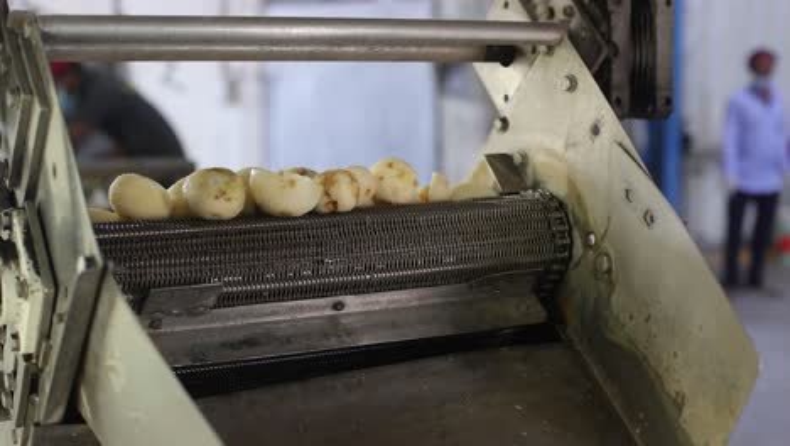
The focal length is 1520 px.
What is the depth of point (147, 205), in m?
1.684
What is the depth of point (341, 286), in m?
1.703
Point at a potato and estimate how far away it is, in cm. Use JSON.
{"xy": [284, 193], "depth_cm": 170.4}
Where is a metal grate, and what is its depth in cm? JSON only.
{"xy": [341, 249], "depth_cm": 169.1}
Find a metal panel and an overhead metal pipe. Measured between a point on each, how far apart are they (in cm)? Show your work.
Metal panel: pixel (350, 320), depth: about 172.9 cm
Overhead metal pipe: pixel (284, 36), depth: about 170.7 cm
Difference in the image plane: about 32.9 cm
Depth difference = 172.9 - 170.7 = 2.2 cm
Total distance = sqrt(difference in the image plane^2 + depth difference^2) = sqrt(32.9^2 + 2.2^2) = 33.0 cm
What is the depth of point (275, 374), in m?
1.699
